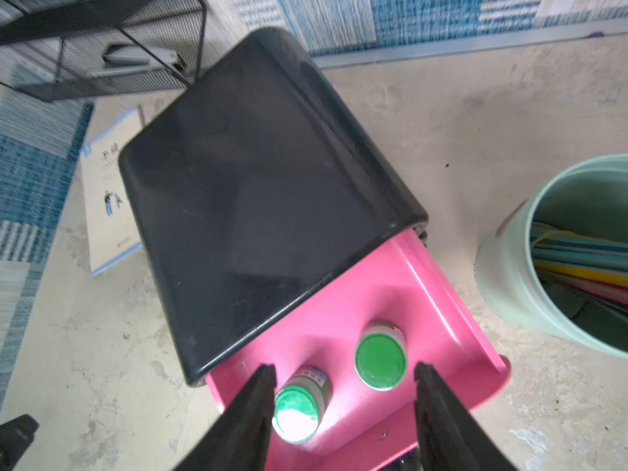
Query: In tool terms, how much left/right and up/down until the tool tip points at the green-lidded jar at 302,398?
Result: 28 millimetres to the left; 78 millimetres down
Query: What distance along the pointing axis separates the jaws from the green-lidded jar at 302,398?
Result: around 45 millimetres
